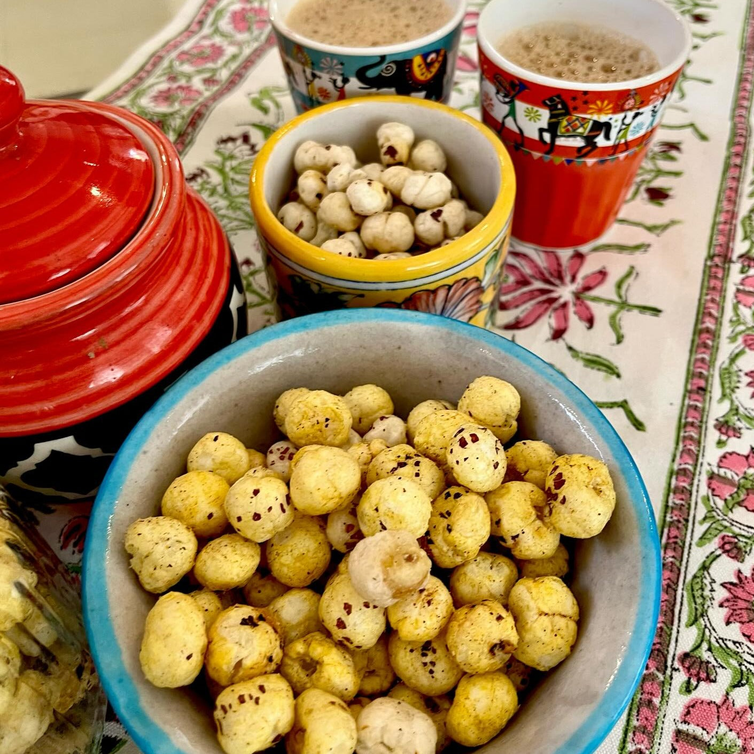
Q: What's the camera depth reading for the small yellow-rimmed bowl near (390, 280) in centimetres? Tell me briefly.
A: Depth: 35.9 cm.
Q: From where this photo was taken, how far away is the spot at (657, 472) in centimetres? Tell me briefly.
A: Estimated at 39.5 cm.
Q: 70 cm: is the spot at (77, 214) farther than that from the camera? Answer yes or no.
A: no
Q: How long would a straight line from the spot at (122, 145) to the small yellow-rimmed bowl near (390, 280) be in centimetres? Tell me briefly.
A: Close to 9.5 cm.
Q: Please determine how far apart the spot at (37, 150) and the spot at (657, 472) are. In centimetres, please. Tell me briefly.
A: Around 23.6 cm.
